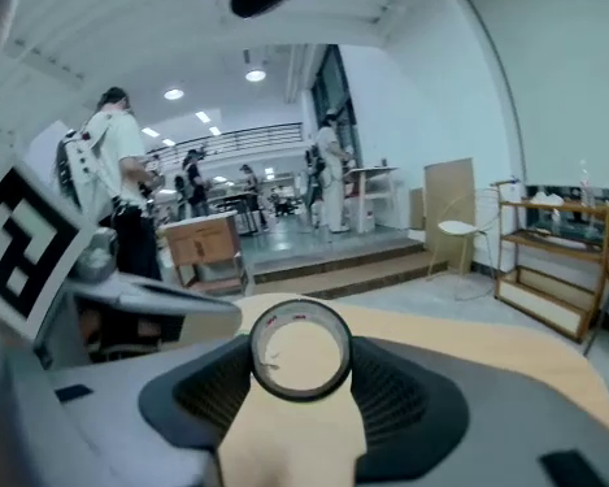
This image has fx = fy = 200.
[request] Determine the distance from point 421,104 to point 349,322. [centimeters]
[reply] Roughly 231 cm.
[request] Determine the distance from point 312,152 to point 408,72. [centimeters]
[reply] Roughly 152 cm.
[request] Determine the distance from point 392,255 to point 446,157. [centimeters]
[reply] Roughly 109 cm.
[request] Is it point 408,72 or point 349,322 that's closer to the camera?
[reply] Point 349,322.
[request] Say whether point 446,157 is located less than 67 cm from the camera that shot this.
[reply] No.
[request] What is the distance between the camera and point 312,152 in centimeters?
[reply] Roughly 246 cm.
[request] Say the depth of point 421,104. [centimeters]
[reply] Roughly 163 cm.
